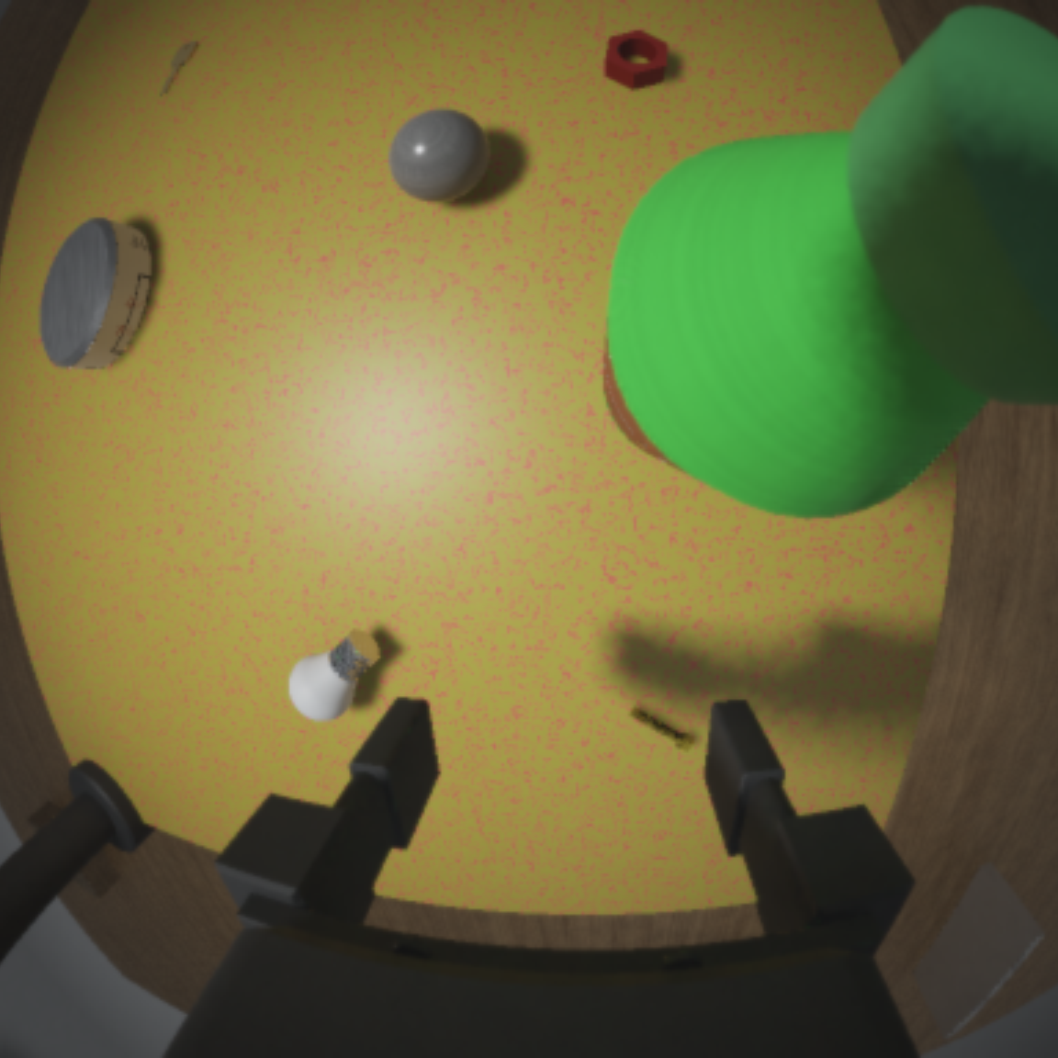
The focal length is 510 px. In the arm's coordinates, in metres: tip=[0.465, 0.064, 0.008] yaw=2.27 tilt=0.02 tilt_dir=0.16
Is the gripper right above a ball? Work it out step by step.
Ball: pixel (439, 155)
Where the gripper would land: (581, 613)
Offset right in the image ≈ -0.048 m
Offset up in the image ≈ 0.178 m
Image right, in the arm's axes = (cos(yaw), sin(yaw)) = (cos(2.27), sin(2.27)) = (-0.644, 0.765)
Image up, in the arm's axes = (-sin(yaw), cos(yaw)) = (-0.765, -0.644)
Move = offset right * image right + offset up * image up = -0.048 * (-0.644, 0.765) + 0.178 * (-0.765, -0.644) = (-0.105, -0.151) m
New position = tip + move = (0.465, 0.064) + (-0.105, -0.151) = (0.360, -0.087) m
Length of the move = sqrt((-0.105)^2 + (-0.151)^2) = 0.184 m
Lined up (within 0.02 m)? 0.184 >= 0.02, so no
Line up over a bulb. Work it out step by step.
Bulb: pixel (332, 676)
Where the gripper would land: (581, 613)
Offset right in the image ≈ -0.106 m
Offset up in the image ≈ -0.023 m
Image right, in the arm's axes = (cos(yaw), sin(yaw)) = (cos(2.27), sin(2.27)) = (-0.644, 0.765)
Image up, in the arm's axes = (-sin(yaw), cos(yaw)) = (-0.765, -0.644)
Move = offset right * image right + offset up * image up = -0.106 * (-0.644, 0.765) + (-0.023) * (-0.765, -0.644) = (0.086, -0.066) m
New position = tip + move = (0.465, 0.064) + (0.086, -0.066) = (0.551, -0.002) m
Length of the move = sqrt(0.086^2 + (-0.066)^2) = 0.108 m
Lined up before moving (within 0.02 m)? 0.108 >= 0.02, so no
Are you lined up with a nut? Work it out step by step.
Nut: pixel (640, 50)
Where the gripper would land: (581, 613)
Offset right in the image ≈ 0.028 m
Offset up in the image ≈ 0.254 m
Image right, in the arm's axes = (cos(yaw), sin(yaw)) = (cos(2.27), sin(2.27)) = (-0.644, 0.765)
Image up, in the arm's axes = (-sin(yaw), cos(yaw)) = (-0.765, -0.644)
Move = offset right * image right + offset up * image up = 0.028 * (-0.644, 0.765) + 0.254 * (-0.765, -0.644) = (-0.212, -0.142) m
New position = tip + move = (0.465, 0.064) + (-0.212, -0.142) = (0.253, -0.078) m
Length of the move = sqrt((-0.212)^2 + (-0.142)^2) = 0.255 m
Lined up (within 0.02 m)? 0.255 >= 0.02, so no
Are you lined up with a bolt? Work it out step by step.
Bolt: pixel (665, 731)
Where the gripper would land: (581, 613)
Offset right in the image ≈ 0.037 m
Offset up in the image ≈ -0.055 m
Image right, in the arm's axes = (cos(yaw), sin(yaw)) = (cos(2.27), sin(2.27)) = (-0.644, 0.765)
Image up, in the arm's axes = (-sin(yaw), cos(yaw)) = (-0.765, -0.644)
Move = offset right * image right + offset up * image up = 0.037 * (-0.644, 0.765) + (-0.055) * (-0.765, -0.644) = (0.018, 0.064) m
New position = tip + move = (0.465, 0.064) + (0.018, 0.064) = (0.483, 0.128) m
Length of the move = sqrt(0.018^2 + 0.064^2) = 0.066 m
Lined up (within 0.02 m)? 0.066 >= 0.02, so no
